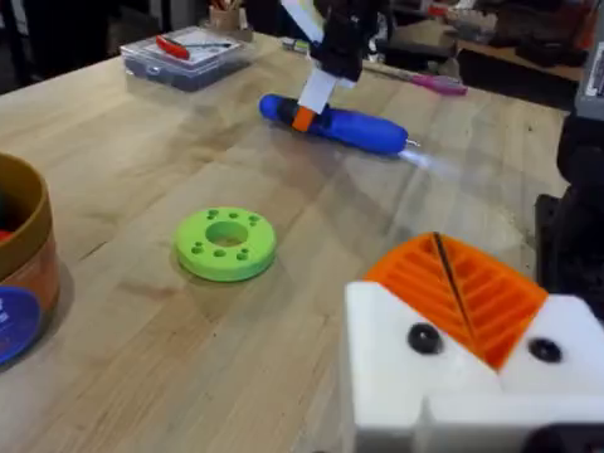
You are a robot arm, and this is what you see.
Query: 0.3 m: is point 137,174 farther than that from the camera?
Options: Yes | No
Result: Yes
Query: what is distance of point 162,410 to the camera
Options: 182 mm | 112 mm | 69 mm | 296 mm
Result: 296 mm
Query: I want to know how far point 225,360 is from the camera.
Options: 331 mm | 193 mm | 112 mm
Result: 331 mm
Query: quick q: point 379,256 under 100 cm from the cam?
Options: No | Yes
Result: Yes
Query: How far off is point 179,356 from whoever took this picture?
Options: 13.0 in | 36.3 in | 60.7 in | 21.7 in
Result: 13.0 in
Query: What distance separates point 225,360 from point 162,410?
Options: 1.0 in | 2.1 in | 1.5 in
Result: 2.1 in
